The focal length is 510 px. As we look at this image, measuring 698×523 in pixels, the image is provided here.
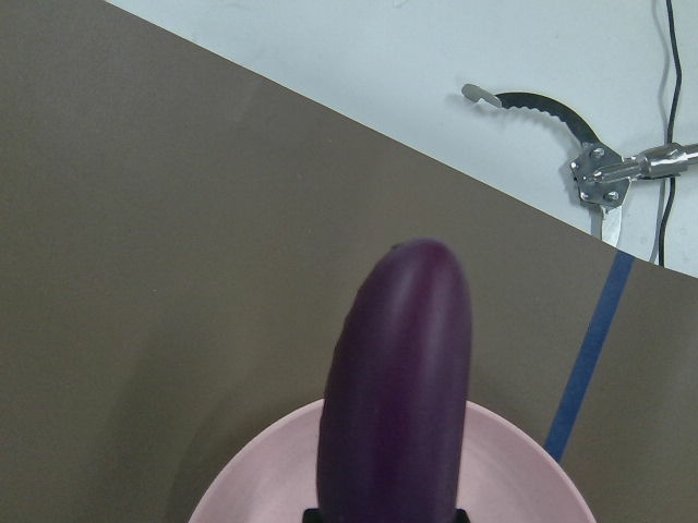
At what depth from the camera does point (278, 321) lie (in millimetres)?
270

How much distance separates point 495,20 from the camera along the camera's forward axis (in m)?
0.434

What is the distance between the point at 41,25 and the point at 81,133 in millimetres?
76

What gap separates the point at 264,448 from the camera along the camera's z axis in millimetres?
226

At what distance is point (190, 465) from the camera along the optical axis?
252 mm

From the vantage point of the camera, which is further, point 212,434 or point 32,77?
point 32,77

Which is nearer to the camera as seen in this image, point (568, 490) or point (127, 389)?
point (568, 490)

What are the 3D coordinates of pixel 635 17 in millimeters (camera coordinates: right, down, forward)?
(251, -216, 442)

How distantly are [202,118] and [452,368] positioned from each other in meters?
0.228

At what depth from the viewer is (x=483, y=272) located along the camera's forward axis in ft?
0.922

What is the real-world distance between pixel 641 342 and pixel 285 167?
0.722 ft

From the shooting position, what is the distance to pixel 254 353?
0.872 ft

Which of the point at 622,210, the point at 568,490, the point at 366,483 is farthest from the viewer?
the point at 622,210

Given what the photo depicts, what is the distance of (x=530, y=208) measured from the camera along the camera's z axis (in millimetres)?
289

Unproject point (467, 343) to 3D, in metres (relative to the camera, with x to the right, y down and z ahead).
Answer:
(0.035, 0.024, 0.152)

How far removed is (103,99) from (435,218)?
0.203 metres

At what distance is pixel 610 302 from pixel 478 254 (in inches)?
3.04

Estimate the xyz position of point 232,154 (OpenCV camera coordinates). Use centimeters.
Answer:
(-6.6, -6.2, 28.8)

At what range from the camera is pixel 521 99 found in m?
0.415

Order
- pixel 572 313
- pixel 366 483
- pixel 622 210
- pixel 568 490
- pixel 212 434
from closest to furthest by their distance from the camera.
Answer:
pixel 366 483, pixel 568 490, pixel 212 434, pixel 572 313, pixel 622 210

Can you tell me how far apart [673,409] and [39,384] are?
33.2 cm

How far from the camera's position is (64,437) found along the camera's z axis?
0.252 meters

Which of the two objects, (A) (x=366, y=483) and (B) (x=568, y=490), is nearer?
(A) (x=366, y=483)
